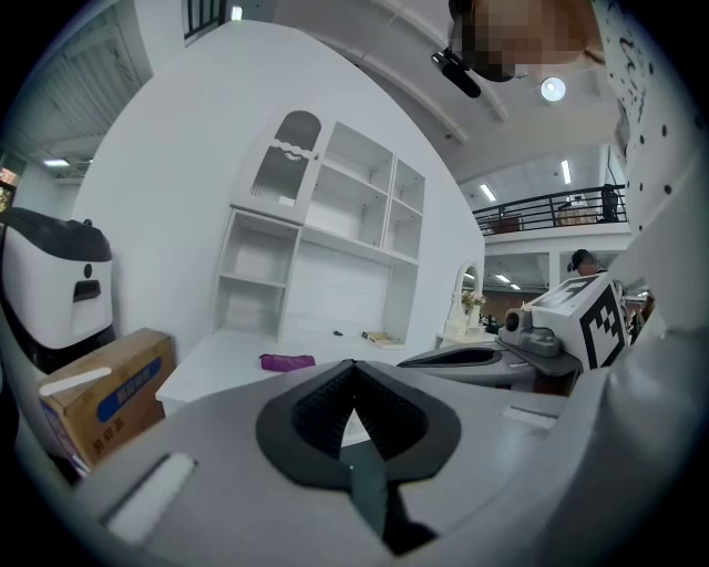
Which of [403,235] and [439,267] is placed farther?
[439,267]

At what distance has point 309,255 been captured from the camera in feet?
2.91

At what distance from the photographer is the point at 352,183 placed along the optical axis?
77.1 cm

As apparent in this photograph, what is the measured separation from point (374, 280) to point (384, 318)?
10.49 inches

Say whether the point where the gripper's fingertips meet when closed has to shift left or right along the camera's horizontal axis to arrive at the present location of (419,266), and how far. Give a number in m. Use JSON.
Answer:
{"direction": "right", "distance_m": 0.387}

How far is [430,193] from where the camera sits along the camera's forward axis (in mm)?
1340

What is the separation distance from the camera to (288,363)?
1.487ft

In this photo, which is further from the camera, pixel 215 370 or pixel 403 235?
pixel 403 235

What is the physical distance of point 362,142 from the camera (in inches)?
31.24

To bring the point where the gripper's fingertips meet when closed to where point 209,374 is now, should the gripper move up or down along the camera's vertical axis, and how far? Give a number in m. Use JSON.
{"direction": "down", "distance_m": 0.180}

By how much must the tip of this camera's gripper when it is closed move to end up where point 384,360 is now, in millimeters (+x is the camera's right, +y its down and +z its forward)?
(130, 295, 566)

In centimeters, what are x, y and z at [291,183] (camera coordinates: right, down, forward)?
(-24.6, -39.2, 59.6)

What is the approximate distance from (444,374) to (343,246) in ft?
2.63

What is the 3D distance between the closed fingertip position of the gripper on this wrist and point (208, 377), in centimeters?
44.0

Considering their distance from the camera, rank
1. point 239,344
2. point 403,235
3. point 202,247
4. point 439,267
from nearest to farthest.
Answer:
point 239,344 < point 202,247 < point 403,235 < point 439,267

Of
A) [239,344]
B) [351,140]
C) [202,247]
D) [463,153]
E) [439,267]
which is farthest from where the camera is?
[463,153]

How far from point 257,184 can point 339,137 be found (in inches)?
22.86

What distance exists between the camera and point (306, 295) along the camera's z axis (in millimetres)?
882

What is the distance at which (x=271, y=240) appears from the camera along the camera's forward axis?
0.79 meters

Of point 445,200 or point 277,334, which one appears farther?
point 445,200

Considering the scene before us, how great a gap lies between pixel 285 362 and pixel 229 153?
3.381 feet

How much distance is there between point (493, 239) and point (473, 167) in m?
2.22

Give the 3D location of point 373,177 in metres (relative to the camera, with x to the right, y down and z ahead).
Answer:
(0.137, -0.679, 0.997)

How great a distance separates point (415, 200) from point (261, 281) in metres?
1.04

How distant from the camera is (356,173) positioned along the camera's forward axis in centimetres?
99.2

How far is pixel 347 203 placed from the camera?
960 mm

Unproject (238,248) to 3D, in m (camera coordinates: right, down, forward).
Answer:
(-0.543, -0.151, 0.697)
